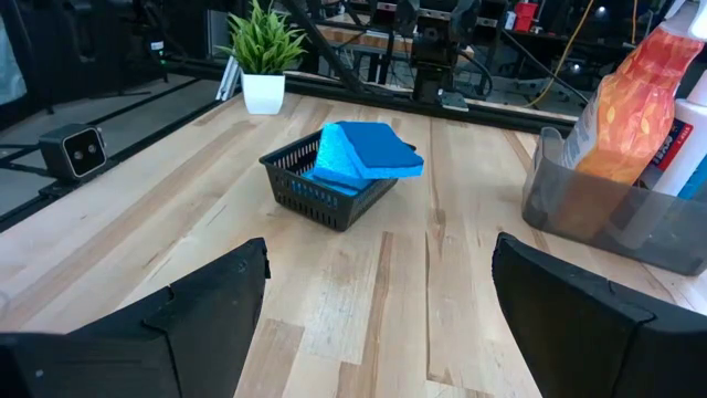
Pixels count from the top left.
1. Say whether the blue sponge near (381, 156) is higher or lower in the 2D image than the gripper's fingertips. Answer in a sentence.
The blue sponge near (381, 156) is higher in the 2D image.
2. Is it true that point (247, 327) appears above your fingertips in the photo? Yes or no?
No.
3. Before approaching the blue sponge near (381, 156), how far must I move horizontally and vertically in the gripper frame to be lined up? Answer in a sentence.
Aligning the claw with the blue sponge near (381, 156) in the gripper's frame takes 0.019 m to the right and 0.034 m down.
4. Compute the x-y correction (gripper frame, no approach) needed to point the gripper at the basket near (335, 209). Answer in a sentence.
To center the basket near (335, 209) on the tool axis, the gripper moves 0.027 m to the left and 0.078 m down.
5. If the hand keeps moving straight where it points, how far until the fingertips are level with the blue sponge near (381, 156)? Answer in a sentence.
The forward offset of the blue sponge near (381, 156) from the gripper's fingertips along the gripper's axis is 0.258 m.
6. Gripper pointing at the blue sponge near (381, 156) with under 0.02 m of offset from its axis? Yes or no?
No
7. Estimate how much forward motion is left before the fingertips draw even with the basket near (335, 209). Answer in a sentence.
Measured along the approach axis, the fingertips are short of the basket near (335, 209) by 0.225 m.
